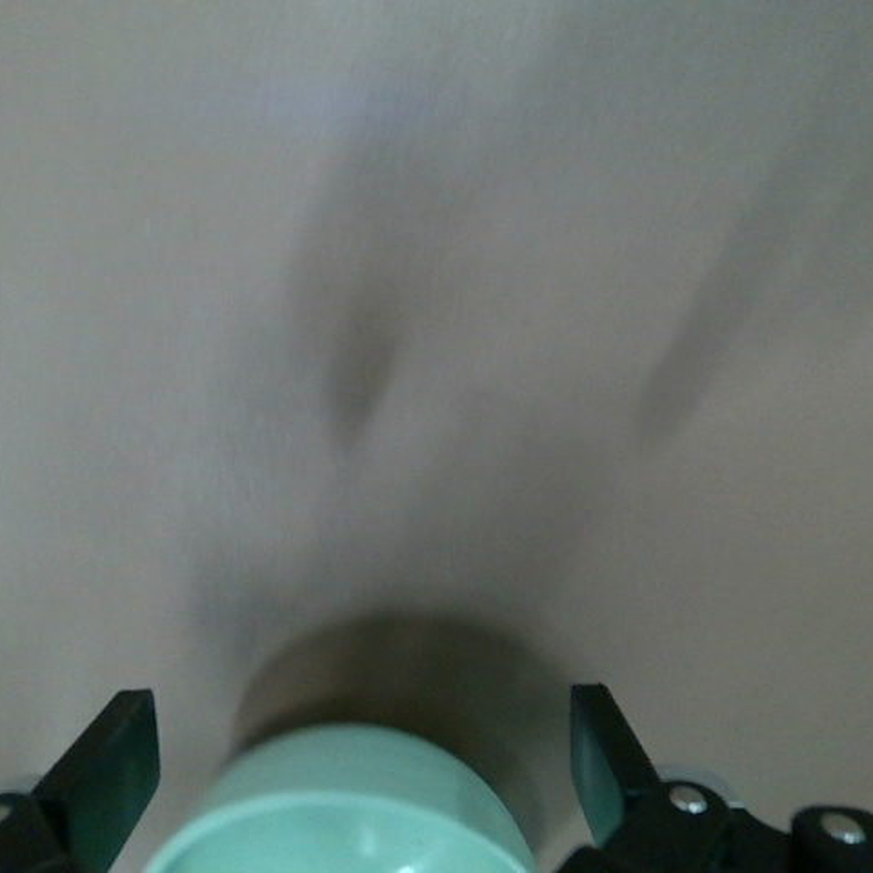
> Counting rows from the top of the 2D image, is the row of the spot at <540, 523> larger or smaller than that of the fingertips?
The row number is smaller for the spot at <540, 523>.
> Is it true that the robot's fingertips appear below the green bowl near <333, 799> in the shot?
No.
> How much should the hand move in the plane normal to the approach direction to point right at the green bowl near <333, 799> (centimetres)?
Go 1.0 cm to the left and 3.7 cm down.
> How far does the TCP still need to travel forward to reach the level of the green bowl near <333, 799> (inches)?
About 0.6 in.
